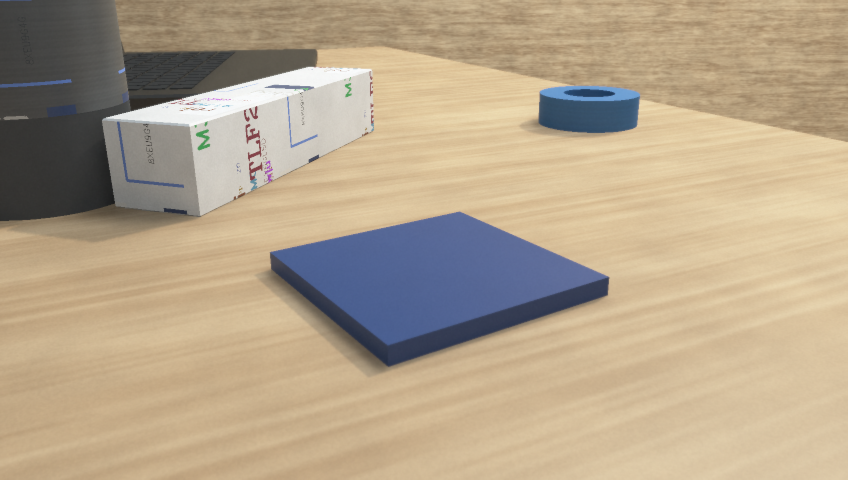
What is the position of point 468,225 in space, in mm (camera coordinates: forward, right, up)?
(263, 16, 5)

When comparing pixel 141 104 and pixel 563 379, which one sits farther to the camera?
pixel 141 104

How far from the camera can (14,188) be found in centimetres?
28.7

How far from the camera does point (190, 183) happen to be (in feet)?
0.946

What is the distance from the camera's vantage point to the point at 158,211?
299 millimetres

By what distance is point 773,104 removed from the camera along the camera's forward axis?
2.461 meters

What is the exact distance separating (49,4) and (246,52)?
52.2cm

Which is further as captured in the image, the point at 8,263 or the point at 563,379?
the point at 8,263

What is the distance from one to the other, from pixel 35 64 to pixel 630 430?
0.249 metres

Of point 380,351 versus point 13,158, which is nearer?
point 380,351

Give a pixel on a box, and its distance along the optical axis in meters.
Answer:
(234, 138), 0.309 meters

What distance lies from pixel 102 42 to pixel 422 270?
0.567ft

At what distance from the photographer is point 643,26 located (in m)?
2.405

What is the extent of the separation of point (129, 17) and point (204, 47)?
272 mm

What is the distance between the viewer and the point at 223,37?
2.515 metres

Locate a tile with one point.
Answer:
(433, 283)

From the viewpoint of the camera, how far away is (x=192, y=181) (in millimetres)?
288

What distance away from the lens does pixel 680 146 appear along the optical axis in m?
0.405

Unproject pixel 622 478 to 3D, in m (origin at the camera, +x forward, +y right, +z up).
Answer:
(0.141, 0.038, -0.046)
